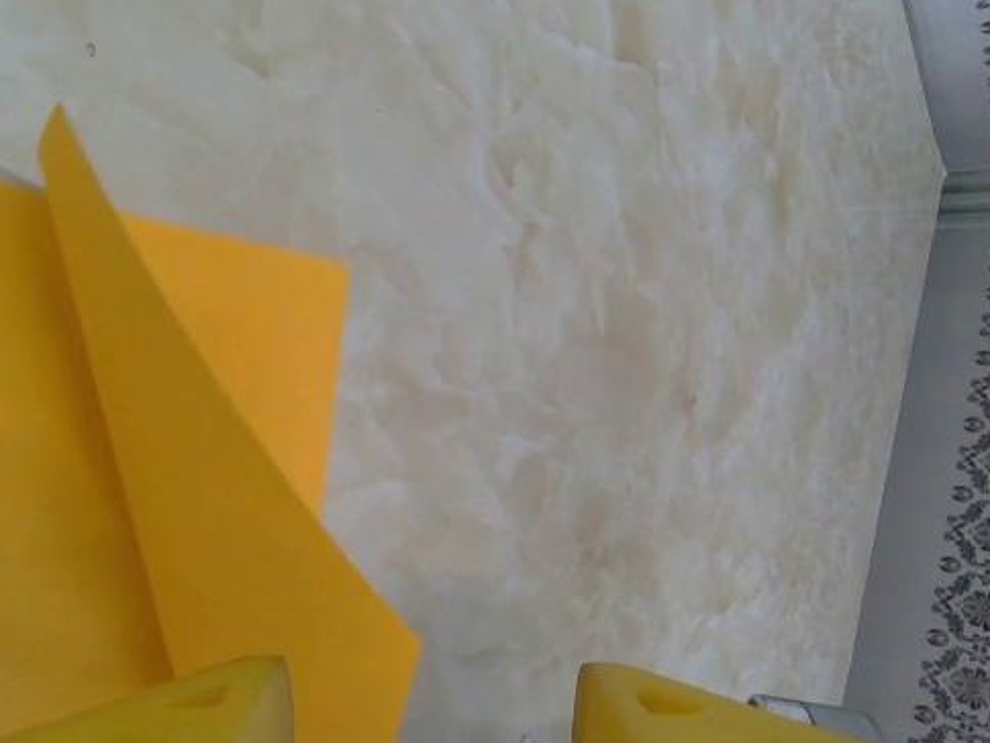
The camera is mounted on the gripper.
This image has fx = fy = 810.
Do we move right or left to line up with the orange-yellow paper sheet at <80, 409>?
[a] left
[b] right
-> [a]
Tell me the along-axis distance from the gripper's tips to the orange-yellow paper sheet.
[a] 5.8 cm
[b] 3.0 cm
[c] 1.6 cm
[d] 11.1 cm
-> [a]
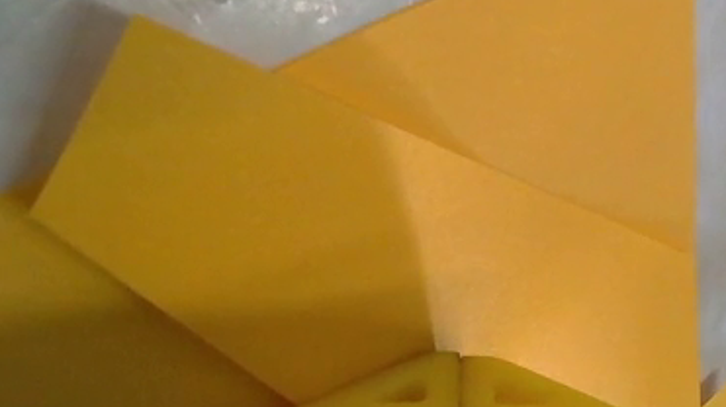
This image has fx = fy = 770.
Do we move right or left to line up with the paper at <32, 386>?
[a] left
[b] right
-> [a]
